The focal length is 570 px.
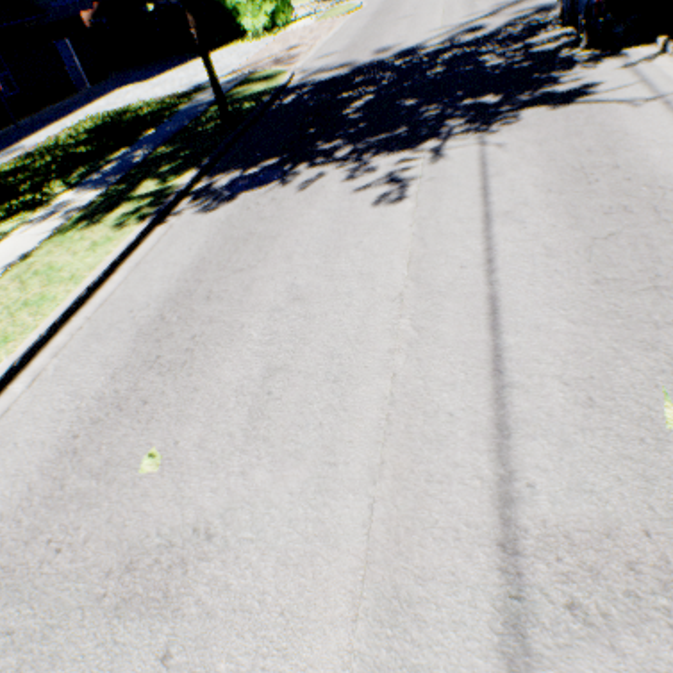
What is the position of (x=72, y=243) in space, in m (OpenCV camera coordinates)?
(-4.30, -1.50, 9.52)

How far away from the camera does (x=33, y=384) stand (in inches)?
247

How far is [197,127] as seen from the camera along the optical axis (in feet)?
48.2

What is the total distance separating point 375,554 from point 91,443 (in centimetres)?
296

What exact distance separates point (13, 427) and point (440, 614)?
460cm

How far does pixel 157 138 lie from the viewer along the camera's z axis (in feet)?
48.6

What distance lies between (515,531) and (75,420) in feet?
13.6

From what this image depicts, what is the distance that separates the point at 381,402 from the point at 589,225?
3.28 meters

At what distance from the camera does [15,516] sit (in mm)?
4581

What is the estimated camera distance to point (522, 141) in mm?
8619

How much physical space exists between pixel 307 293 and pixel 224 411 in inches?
74.9

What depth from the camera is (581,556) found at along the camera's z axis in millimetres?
3114

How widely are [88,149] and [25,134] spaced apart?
716 cm

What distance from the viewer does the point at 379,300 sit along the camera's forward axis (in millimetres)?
5885

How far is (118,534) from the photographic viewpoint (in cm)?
413

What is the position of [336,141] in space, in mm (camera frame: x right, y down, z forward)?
(14, -3682, 11018)

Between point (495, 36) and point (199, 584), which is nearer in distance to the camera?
point (199, 584)

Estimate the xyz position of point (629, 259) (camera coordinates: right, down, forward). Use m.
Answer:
(2.79, -0.72, 5.38)

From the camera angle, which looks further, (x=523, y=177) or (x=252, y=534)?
(x=523, y=177)

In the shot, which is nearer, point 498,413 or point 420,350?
point 498,413

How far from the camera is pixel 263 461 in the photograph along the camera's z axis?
4.37 meters

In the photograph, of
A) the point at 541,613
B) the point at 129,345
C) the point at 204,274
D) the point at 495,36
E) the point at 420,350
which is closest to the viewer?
the point at 541,613

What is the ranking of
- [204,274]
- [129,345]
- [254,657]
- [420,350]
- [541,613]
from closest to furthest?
[541,613] → [254,657] → [420,350] → [129,345] → [204,274]
